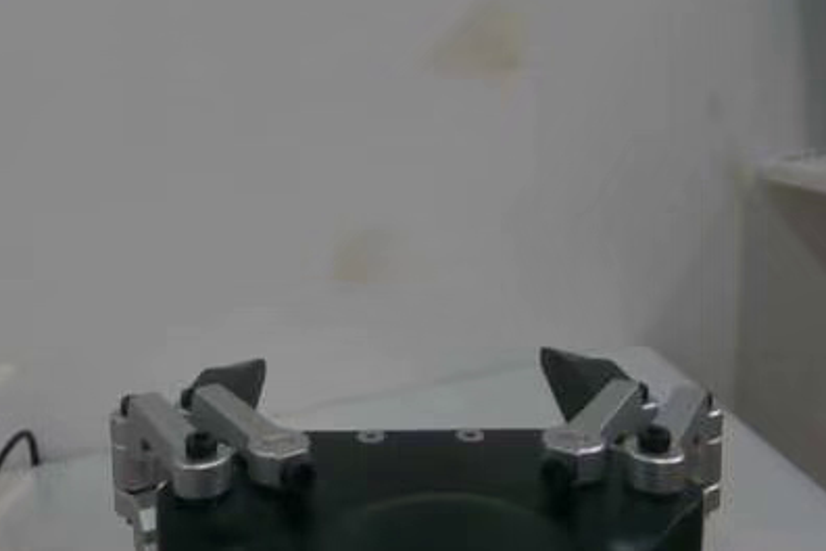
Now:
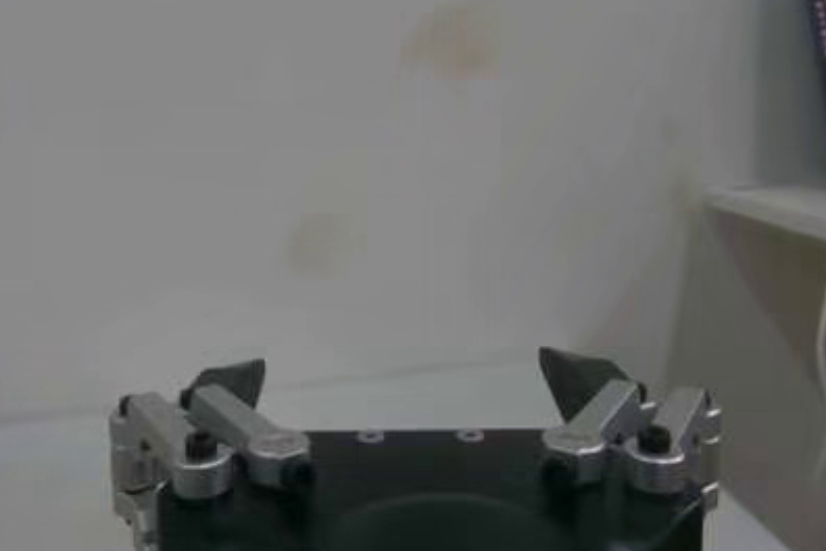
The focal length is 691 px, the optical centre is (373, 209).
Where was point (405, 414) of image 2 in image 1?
[468, 417]
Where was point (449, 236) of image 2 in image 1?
[496, 236]
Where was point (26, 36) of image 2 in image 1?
[71, 86]
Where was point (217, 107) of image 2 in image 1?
[257, 133]
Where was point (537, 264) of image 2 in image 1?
[587, 255]
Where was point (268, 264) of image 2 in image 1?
[320, 280]
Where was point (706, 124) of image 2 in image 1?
[749, 96]
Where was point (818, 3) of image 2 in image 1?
out of view
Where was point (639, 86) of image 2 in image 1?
[675, 66]
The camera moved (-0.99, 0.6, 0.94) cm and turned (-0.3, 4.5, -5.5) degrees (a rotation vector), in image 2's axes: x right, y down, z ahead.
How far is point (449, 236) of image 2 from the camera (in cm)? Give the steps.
Match in image 1: (496, 236)
Lens distortion: small
Corrected for the turn = (496, 236) rotated by (0.3, -4.5, 5.5) degrees = (438, 241)
Shift in x = 438 - 449 = -11 px
Pixels from centre = 438 - 373 = 65 px
Depth = (focal length * move right - pixels from centre * move ahead) / shift = (691 * (-0.99) - 65 * 0.94) / (-11) = (-684.09 - 61.1) / (-11) = -745.19 / (-11) = 67.7 cm
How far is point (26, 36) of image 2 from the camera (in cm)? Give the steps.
Match in image 1: (71, 86)
Lens distortion: small
Corrected for the turn = (71, 86) rotated by (0.3, -4.5, 5.5) degrees = (18, 45)
Shift in y = 45 - 36 = 9 px, too small to triangulate
Estimated depth: about 59.1 cm
